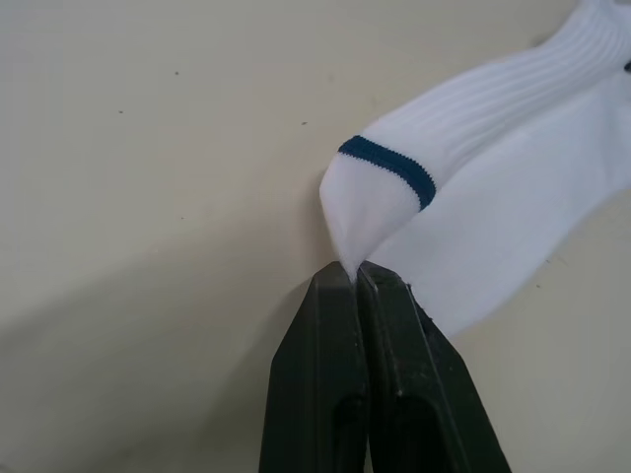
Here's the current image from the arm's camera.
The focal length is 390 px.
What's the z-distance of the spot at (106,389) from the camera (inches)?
The spot at (106,389) sits about 3.2 inches away.
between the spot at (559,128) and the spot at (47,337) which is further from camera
Probably the spot at (559,128).
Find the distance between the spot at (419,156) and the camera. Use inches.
I'd say 4.3 inches.
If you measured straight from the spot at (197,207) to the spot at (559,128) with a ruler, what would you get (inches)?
Straight line: 5.2 inches.
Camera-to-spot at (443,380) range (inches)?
That's 2.4 inches.
